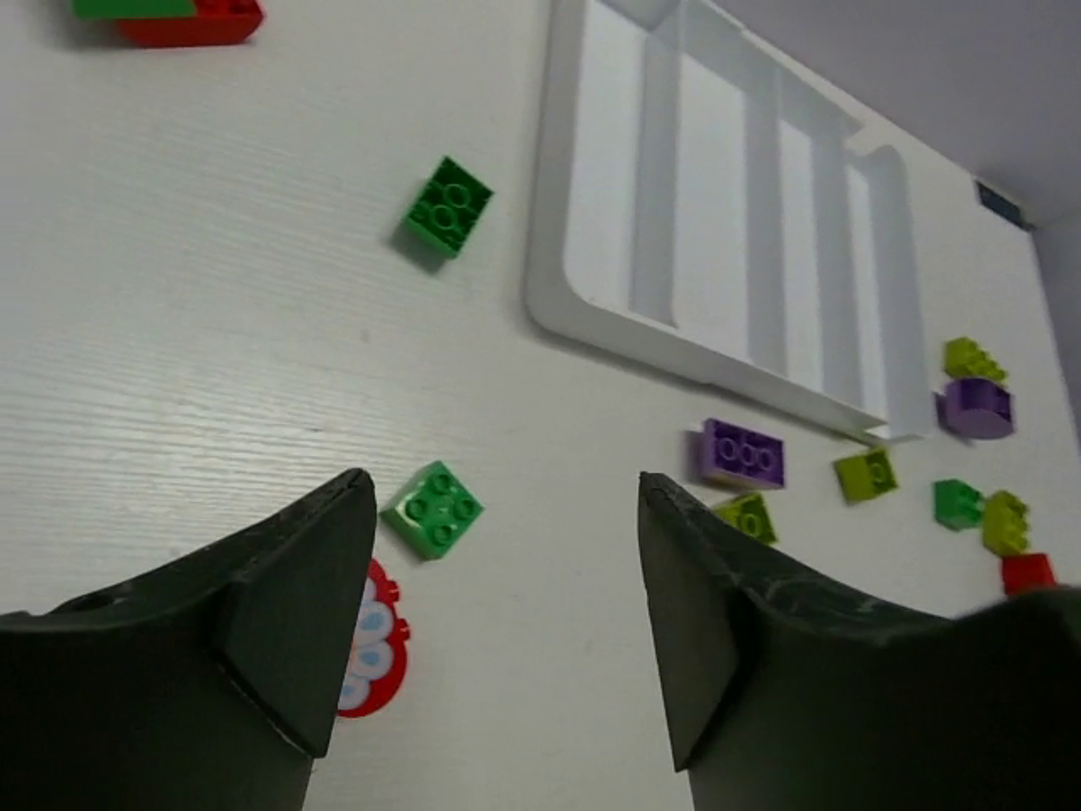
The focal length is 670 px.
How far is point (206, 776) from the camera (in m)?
0.077
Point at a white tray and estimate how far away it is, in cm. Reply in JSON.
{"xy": [715, 244], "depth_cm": 46.1}
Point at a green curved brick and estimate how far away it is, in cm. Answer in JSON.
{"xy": [958, 502], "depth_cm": 51.8}
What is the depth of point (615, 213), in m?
0.419
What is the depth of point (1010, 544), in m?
0.546
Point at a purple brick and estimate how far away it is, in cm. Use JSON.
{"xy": [740, 457], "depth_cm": 39.7}
